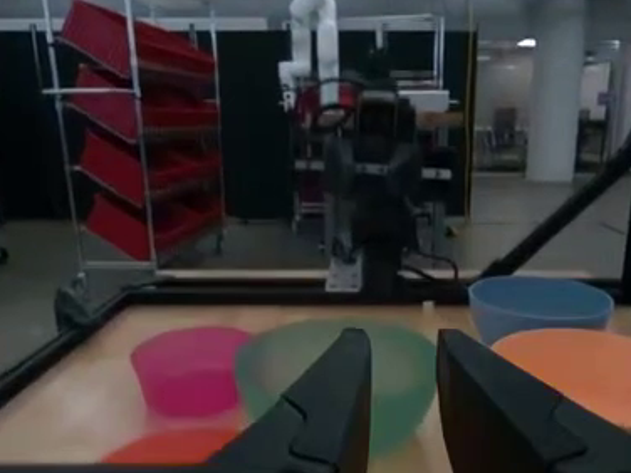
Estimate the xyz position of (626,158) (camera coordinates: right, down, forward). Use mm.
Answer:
(416, -105, 695)

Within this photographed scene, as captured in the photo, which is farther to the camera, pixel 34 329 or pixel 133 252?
pixel 133 252

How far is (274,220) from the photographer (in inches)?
176.97

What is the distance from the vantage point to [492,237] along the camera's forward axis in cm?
382.3

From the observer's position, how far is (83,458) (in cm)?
43.1

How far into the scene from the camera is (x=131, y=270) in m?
3.127

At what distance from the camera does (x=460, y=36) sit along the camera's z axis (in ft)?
14.142

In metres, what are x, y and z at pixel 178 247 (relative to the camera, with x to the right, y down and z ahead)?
(-0.770, 0.065, 3.161)

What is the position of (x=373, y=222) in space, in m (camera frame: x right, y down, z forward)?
(0.080, -0.019, 0.742)

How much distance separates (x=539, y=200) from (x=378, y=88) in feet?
15.346

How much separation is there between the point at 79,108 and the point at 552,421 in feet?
9.812

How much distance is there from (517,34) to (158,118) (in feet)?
12.795

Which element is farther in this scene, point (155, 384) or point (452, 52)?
point (452, 52)

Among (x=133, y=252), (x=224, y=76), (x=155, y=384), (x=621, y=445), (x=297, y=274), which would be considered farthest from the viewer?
(x=224, y=76)

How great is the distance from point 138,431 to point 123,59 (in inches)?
100.24

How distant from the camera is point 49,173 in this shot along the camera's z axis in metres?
4.497

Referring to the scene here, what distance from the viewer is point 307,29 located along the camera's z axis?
8.537ft

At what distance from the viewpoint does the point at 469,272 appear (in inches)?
33.03

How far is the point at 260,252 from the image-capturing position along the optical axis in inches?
143.20

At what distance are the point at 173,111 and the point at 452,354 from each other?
3.210 meters

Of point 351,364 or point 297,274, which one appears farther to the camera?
point 297,274

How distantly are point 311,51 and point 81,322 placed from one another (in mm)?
2225

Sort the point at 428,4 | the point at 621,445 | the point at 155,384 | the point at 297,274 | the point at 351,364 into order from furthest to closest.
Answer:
1. the point at 428,4
2. the point at 297,274
3. the point at 155,384
4. the point at 351,364
5. the point at 621,445
